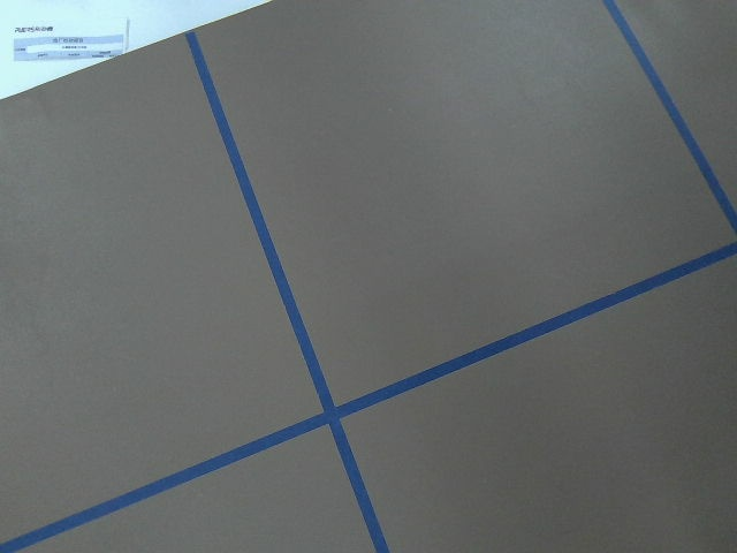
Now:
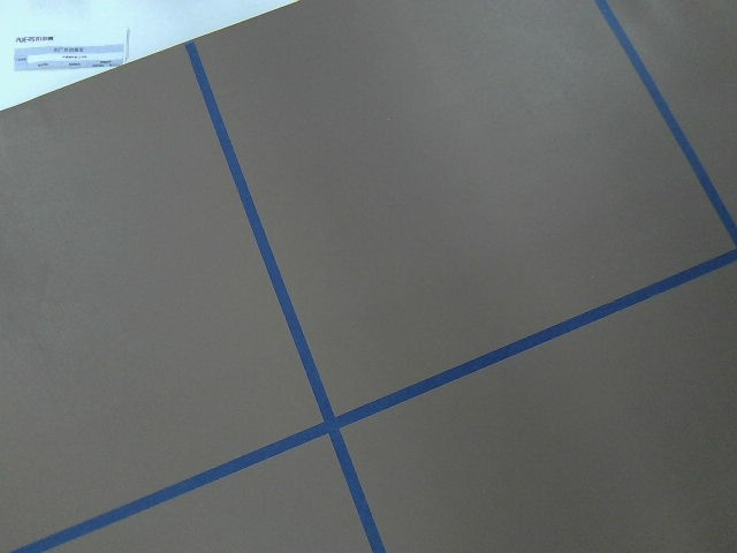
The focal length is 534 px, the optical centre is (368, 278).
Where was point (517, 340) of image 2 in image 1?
[518, 331]
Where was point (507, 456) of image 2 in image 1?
[507, 447]
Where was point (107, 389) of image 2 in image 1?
[106, 379]
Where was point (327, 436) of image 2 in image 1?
[327, 426]
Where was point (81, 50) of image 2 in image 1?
[80, 40]
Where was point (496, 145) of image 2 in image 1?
[498, 136]
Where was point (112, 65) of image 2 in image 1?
[111, 55]
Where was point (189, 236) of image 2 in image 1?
[189, 226]
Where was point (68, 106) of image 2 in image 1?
[67, 95]
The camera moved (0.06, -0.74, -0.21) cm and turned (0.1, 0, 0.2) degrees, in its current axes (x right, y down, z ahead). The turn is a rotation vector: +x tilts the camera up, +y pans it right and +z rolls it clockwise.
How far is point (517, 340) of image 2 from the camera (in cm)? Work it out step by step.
Same point in image 1: (518, 331)
Lens distortion: small
Without the rotation = (518, 331) rotated by (-0.1, 0, -0.2) degrees = (518, 331)
Disparity in y = 331 - 340 = -9 px, too small to triangulate
Estimated depth ≈ 47.1 cm
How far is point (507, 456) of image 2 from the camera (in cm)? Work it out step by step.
Same point in image 1: (507, 447)
Lens distortion: small
Without the rotation = (507, 447) rotated by (-0.1, 0, -0.2) degrees = (508, 448)
Disparity in y = 448 - 456 = -8 px, too small to triangulate
Estimated depth ≈ 45.0 cm
